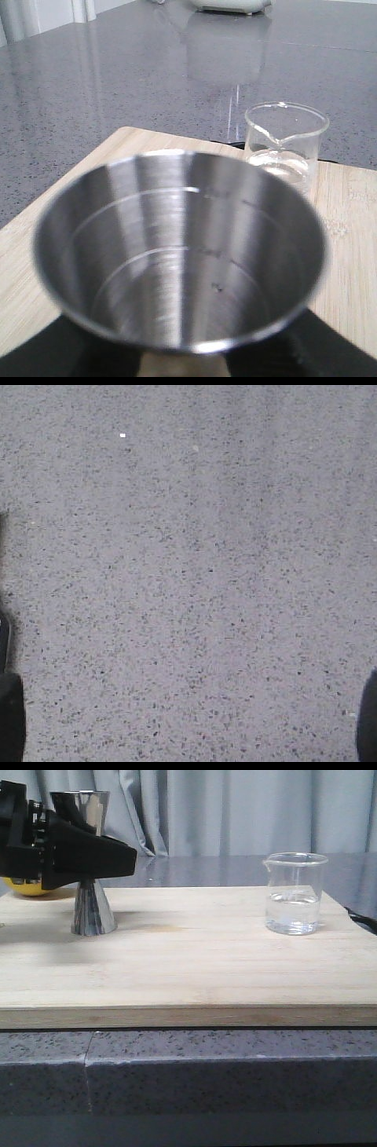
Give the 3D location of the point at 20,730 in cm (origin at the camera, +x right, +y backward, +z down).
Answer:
(-3.6, -11.2, 3.4)

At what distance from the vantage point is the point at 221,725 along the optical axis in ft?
1.03

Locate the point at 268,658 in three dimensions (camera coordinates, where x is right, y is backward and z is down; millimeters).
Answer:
(54, -340, 57)

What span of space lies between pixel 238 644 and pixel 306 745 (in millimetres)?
78

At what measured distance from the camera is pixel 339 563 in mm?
385

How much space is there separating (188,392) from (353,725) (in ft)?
1.20

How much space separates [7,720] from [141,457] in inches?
15.33

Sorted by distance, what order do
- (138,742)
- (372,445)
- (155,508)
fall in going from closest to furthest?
(138,742)
(155,508)
(372,445)

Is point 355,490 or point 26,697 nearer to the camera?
point 26,697

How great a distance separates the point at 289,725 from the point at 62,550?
217 mm

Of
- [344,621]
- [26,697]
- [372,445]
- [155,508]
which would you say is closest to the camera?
[26,697]

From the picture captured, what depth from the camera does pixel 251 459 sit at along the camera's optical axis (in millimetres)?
461

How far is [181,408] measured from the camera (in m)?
0.51

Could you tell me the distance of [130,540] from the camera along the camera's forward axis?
1.341ft

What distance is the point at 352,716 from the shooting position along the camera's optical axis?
0.31 m

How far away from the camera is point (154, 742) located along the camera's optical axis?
0.31m

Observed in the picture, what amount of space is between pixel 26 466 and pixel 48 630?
0.18 meters

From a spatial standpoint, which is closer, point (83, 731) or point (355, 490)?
point (83, 731)

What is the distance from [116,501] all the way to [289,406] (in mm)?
205

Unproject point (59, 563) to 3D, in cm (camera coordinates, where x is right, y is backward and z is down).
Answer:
(-10.0, -39.7, -0.7)

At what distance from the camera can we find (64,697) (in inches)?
13.01

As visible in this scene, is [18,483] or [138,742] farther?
[18,483]

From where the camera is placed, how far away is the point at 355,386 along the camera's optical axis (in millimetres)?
520
